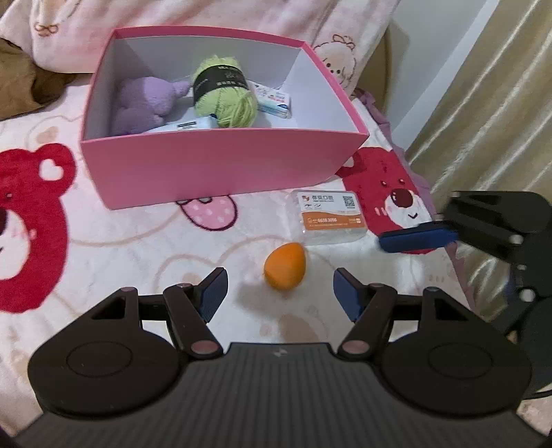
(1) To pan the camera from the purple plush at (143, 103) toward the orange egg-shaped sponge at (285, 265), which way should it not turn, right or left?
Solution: left
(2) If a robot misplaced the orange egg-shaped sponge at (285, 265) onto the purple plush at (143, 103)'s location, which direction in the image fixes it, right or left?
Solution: right
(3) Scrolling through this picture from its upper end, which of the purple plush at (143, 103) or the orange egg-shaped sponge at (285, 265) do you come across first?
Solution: the purple plush
